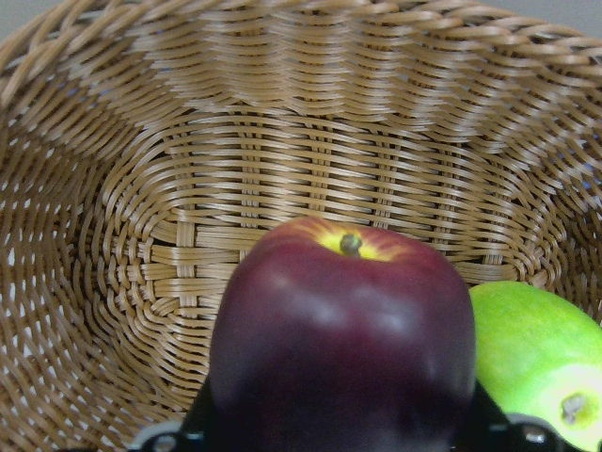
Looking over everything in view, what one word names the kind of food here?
Fruit

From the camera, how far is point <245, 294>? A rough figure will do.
Approximately 13 centimeters

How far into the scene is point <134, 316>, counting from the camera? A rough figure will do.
Approximately 22 centimeters

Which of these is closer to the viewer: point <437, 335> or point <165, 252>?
Point <437, 335>

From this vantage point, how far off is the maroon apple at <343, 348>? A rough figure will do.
Approximately 12 centimeters

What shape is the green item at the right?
Rounded, like an apple

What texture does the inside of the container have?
It has a woven wicker texture made of interlaced tan strands.

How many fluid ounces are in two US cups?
There are 16 US fluid ounces in two US cups.

